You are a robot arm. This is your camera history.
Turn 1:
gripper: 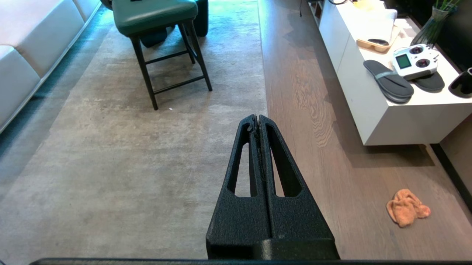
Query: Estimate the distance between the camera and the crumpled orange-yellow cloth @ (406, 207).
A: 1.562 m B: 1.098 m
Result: B
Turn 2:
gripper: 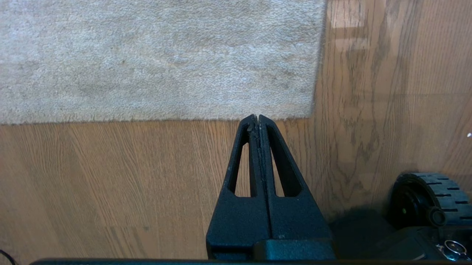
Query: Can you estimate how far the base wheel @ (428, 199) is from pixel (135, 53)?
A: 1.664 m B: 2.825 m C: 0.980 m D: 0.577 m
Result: D
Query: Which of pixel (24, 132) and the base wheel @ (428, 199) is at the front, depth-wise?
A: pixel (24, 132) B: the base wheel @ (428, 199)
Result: B
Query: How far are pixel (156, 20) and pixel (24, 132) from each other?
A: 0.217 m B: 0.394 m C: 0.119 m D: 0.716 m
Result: B
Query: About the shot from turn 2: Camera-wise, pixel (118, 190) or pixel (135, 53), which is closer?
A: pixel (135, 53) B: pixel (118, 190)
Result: A
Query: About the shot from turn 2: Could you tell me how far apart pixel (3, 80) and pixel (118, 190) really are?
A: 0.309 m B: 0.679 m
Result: A
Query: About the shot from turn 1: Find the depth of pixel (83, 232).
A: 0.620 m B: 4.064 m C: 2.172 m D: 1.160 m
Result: D
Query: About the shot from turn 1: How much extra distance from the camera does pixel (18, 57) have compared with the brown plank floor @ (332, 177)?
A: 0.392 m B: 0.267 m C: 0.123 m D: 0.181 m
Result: B
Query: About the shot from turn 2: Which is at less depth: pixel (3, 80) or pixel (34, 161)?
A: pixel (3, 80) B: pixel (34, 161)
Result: A
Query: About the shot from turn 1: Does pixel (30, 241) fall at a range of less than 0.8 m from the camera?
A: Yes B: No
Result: B
